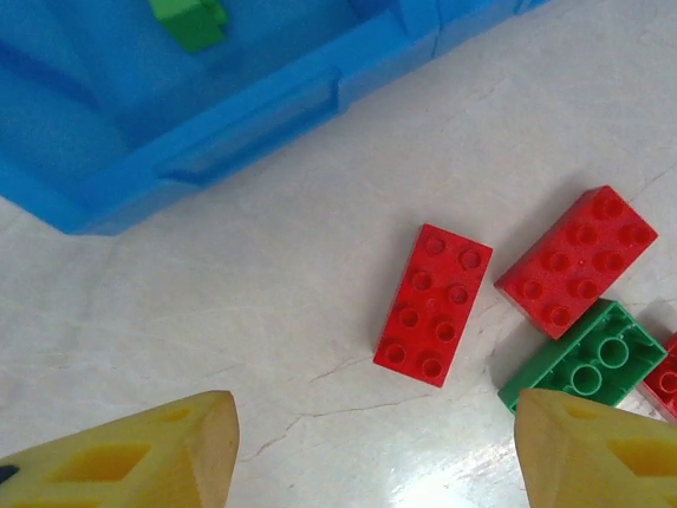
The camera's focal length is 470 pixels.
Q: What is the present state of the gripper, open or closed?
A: The gripper is open
Q: Please tell me how long the red brick at (434, 304) is. A rough figure will do.
A: 0.06m.
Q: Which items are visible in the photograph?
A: Toy bricks, blue container, yellow gripper fingers
Q: The red brick at (434, 304) — how wide is it in reality? A rough figure will do.
A: 0.03m.
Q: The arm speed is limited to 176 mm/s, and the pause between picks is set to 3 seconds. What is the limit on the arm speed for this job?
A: The arm speed is limited to 176 mm/s.
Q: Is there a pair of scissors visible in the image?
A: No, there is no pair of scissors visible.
